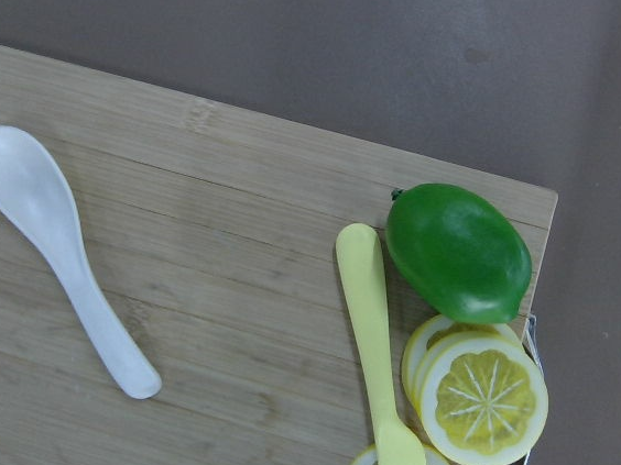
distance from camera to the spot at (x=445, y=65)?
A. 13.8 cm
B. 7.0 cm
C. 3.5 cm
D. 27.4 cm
D
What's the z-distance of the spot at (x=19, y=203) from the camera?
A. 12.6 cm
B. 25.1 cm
B
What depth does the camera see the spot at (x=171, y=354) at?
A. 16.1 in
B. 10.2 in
B
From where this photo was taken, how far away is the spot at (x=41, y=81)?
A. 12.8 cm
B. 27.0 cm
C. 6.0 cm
B
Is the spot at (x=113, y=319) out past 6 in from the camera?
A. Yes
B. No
A
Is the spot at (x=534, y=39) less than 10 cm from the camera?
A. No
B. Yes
A
